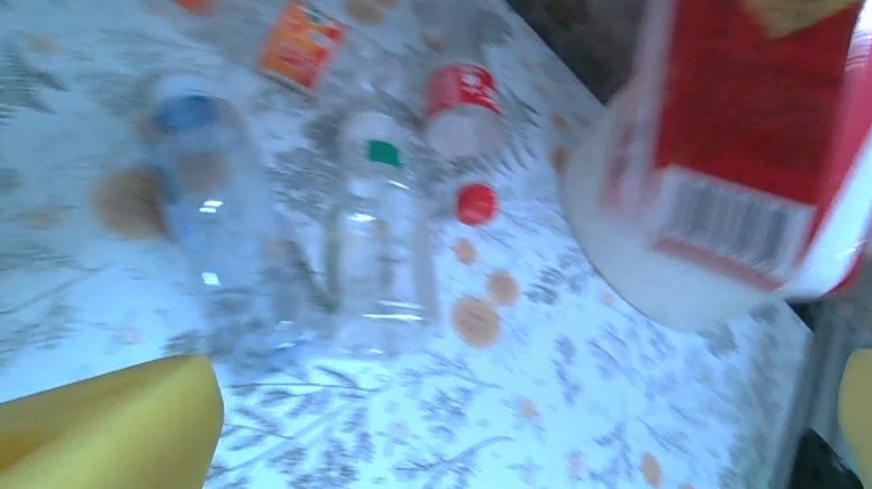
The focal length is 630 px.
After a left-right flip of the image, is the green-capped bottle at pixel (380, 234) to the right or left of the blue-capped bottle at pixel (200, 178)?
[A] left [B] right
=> [A]
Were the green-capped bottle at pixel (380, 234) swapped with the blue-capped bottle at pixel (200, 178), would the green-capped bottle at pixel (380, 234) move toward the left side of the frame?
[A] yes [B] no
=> [A]
